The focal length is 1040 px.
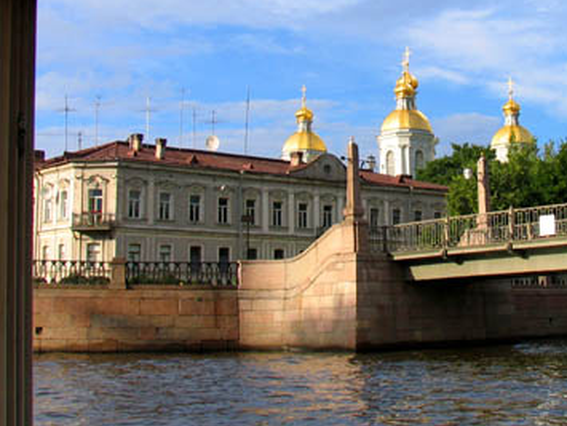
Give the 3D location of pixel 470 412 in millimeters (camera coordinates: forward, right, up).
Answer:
(15080, 2703, -2881)

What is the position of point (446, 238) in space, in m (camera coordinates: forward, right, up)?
(29.31, 4.61, -0.73)

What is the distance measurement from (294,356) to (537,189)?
79.1 ft

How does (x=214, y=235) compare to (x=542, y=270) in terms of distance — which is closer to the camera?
(x=542, y=270)

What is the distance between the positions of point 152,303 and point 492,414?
17.8 m

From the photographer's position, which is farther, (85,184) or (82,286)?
(85,184)

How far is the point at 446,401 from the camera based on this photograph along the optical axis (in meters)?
16.7

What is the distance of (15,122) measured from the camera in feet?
10.1

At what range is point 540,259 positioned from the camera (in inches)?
1051

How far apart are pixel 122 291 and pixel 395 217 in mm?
30007

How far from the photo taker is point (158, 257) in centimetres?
4778

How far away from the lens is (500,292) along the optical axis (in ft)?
113

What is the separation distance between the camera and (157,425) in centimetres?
1441

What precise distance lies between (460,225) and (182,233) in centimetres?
1941

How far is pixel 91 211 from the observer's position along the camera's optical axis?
155 feet

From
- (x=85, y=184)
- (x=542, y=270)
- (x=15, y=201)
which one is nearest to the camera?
(x=15, y=201)

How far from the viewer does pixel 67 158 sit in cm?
4817

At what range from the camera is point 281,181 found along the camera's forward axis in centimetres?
5343

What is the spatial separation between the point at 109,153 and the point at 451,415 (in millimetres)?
36313

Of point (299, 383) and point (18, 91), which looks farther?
point (299, 383)

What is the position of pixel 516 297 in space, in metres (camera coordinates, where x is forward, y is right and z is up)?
(34.81, 7.87, -2.88)

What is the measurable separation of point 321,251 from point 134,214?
714 inches

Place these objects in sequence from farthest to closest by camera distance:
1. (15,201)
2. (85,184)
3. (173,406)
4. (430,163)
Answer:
(430,163)
(85,184)
(173,406)
(15,201)
